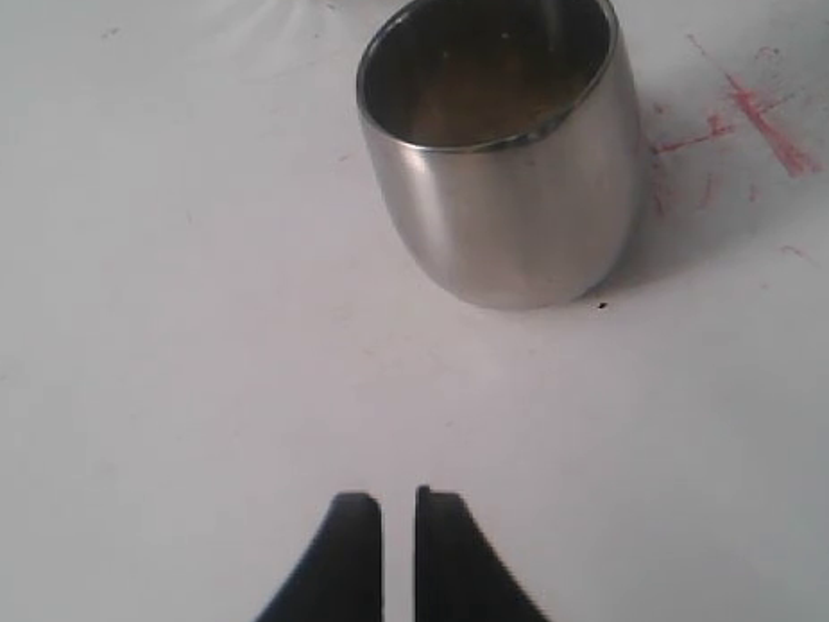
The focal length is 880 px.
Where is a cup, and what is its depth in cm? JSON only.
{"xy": [496, 90], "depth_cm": 37.5}
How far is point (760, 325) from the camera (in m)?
0.32
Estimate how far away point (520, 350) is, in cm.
34.0
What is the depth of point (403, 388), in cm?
34.3
